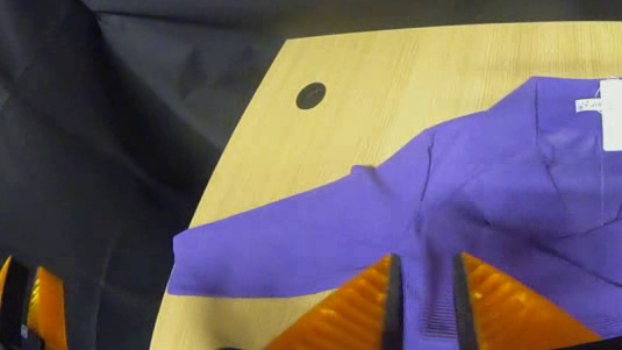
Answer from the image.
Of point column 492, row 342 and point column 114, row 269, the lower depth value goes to point column 492, row 342.
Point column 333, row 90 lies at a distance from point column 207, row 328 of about 44 cm.
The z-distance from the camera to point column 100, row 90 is 91 cm.
